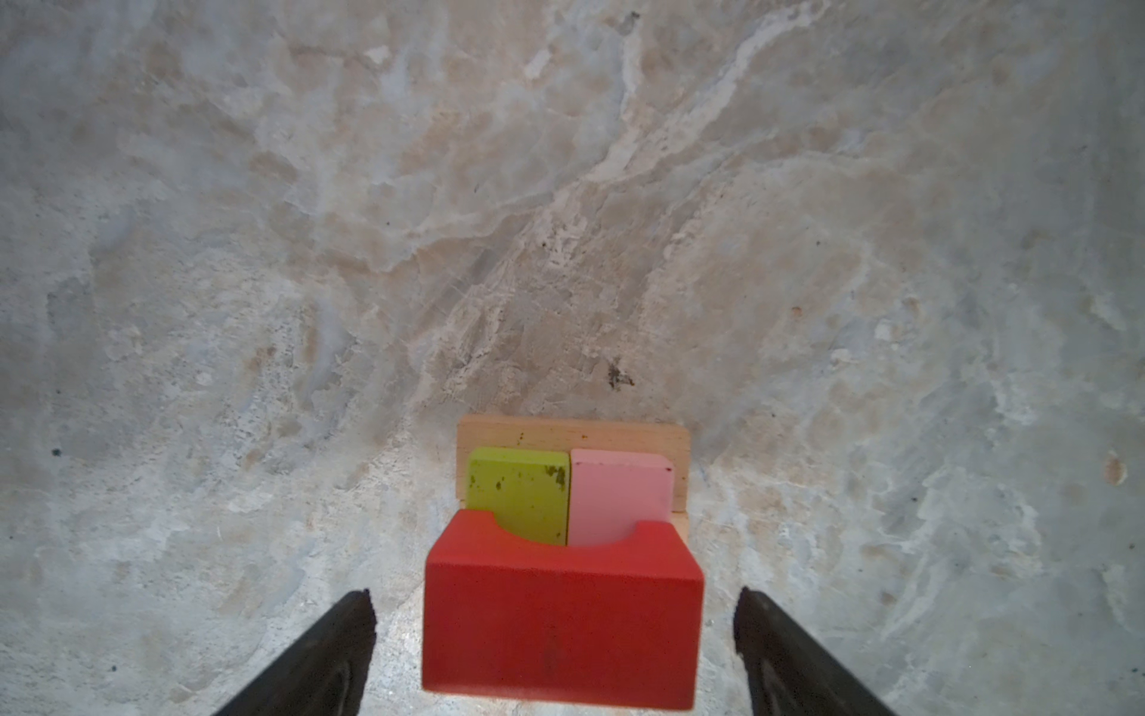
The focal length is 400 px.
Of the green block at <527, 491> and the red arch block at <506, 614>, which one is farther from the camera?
The green block

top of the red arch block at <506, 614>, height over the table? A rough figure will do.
Approximately 60 millimeters

